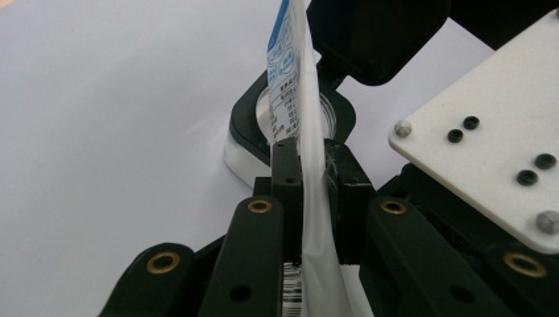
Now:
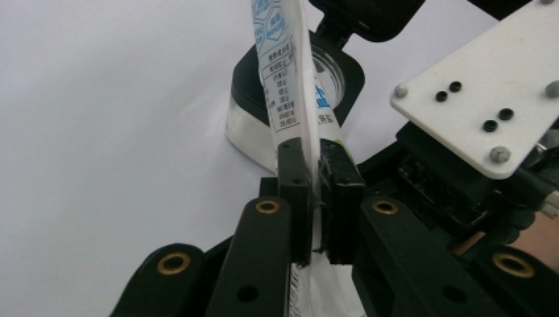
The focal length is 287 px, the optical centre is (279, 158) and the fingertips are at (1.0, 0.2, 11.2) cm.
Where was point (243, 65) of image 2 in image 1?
[239, 107]
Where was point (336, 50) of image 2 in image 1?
[331, 90]
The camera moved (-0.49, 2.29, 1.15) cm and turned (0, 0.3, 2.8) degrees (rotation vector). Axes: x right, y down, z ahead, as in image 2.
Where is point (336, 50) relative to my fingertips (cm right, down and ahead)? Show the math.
Match in image 1: (331, 90)
Lens distortion: small
With the camera's turn undone = (331, 90) rotated by (0, -0.3, -2.8) degrees = (326, 88)
Parallax in y = 88 - 50 = 38 px
Pixels from centre = 88 - 158 = -70 px
Depth = (focal length * move down - pixels from centre * move ahead) / parallax = (287 * 2.29 - (-70) * 1.15) / 38 = (657.23 - (-80.5)) / 38 = 737.73 / 38 = 19.4 cm
Right of the camera = (x - centre x) * depth / focal length = (336 - 279) * 19.4 / 287 = 3.9 cm
Down from the camera = (y - centre y) * depth / focal length = (50 - 158) * 19.4 / 287 = -7.3 cm
From the fingertips = (right, down, depth) - fingertips = (3.9, -7.3, 19.4) - (1.0, 0.2, 11.2) = (2.9, -7.5, 8.2) cm
Between the fingers? no
